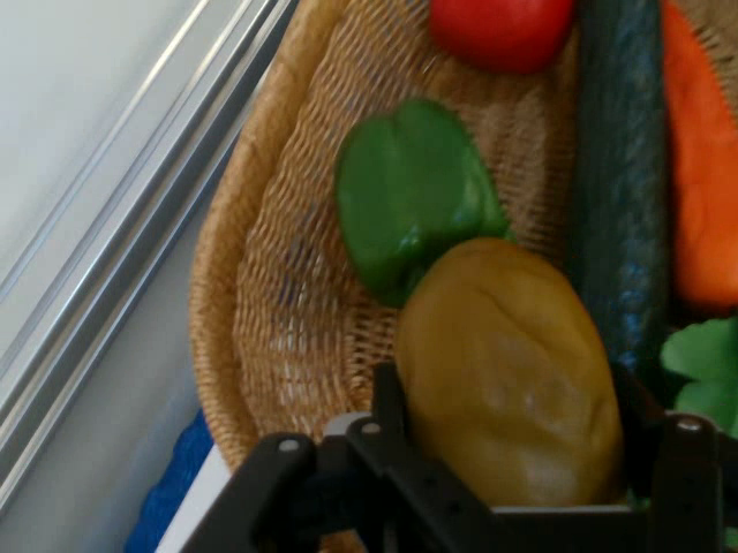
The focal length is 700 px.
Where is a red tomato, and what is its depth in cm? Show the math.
Location: (503, 29)
Opposite edges: (435, 36), (565, 36)
Size in pixels = 565 - 435 = 130 px
Real size ≈ 6.0 cm
Depth = focal length × real size / size in pixels = 700 × 6.0 / 130 = 32.3 cm
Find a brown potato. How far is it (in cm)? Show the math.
Location: (507, 369)
Opposite edges: (408, 404), (605, 353)
Size in pixels = √((605 - 408)² + (404 - 353)²) = 203 px
Real size ≈ 4.7 cm
Depth = focal length × real size / size in pixels = 700 × 4.7 / 203 = 16.2 cm
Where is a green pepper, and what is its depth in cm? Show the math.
Location: (411, 206)
Opposite edges: (341, 234), (483, 161)
Size in pixels = √((483 - 341)² + (234 - 161)²) = 160 px
Real size ≈ 6.5 cm
Depth = focal length × real size / size in pixels = 700 × 6.5 / 160 = 28.4 cm
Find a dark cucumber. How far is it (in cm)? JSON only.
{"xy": [623, 172], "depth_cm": 28.2}
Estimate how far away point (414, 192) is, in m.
0.28
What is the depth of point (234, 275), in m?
0.29
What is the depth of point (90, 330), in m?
0.38
